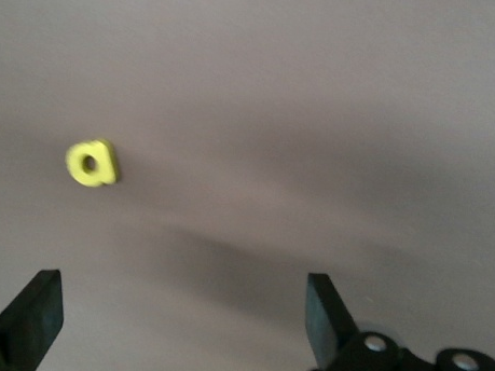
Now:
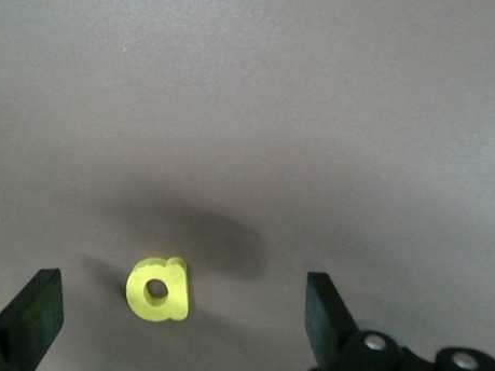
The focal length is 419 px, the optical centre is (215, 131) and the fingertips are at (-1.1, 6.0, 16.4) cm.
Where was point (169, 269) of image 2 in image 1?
[96, 148]
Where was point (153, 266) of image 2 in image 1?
[85, 146]
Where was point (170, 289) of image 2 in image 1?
[100, 163]
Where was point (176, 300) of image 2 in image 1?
[105, 171]
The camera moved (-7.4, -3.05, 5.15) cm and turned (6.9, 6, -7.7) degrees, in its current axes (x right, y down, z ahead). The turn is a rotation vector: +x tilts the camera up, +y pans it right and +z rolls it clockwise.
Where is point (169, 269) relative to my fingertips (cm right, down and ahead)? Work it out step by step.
Match in image 1: (96, 148)
Lens distortion: small
With the camera's turn undone = (96, 148) rotated by (-6.9, -6, 7.7) degrees = (41, 180)
Disparity in x = 41 − 169 = -128 px
Pixels from centre = 41 − 215 = -174 px
Depth = (focal length × move right − pixels from centre × move ahead) ÷ disparity = (419 × (-7.4) − (-174) × 5.15) ÷ (-128) = (-3100.6 − (-896.1)) ÷ (-128) = -2204.5 ÷ (-128) = 17.2 cm
Right of the camera = (x − centre x) × depth ÷ focal length = (169 − 215) × 17.2 ÷ 419 = -1.9 cm
Down from the camera = (y − centre y) × depth ÷ focal length = (269 − 131) × 17.2 ÷ 419 = 5.7 cm
Offset = (right, down, depth) − fingertips = (-1.9, 5.7, 17.2) − (-1.1, 6.0, 16.4) = (-0.8, -0.3, 0.8) cm
Would the fingertips close on that exact spot? maybe
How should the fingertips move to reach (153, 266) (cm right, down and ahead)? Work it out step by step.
Match in image 1: (85, 146)
Lens distortion: small
With the camera's turn undone = (85, 146) rotated by (-6.9, -6, 7.7) degrees = (29, 177)
Disparity in x = 29 − 153 = -124 px
Pixels from centre = 29 − 215 = -186 px
Depth = (focal length × move right − pixels from centre × move ahead) ÷ disparity = (419 × (-7.4) − (-186) × 5.15) ÷ (-124) = (-3100.6 − (-957.9)) ÷ (-124) = -2142.7 ÷ (-124) = 17.3 cm
Right of the camera = (x − centre x) × depth ÷ focal length = (153 − 215) × 17.3 ÷ 419 = -2.6 cm
Down from the camera = (y − centre y) × depth ÷ focal length = (266 − 131) × 17.3 ÷ 419 = 5.6 cm
Offset = (right, down, depth) − fingertips = (-2.6, 5.6, 17.3) − (-1.1, 6.0, 16.4) = (-1.5, -0.4, 0.9) cm
Would the fingertips close on that exact spot? maybe
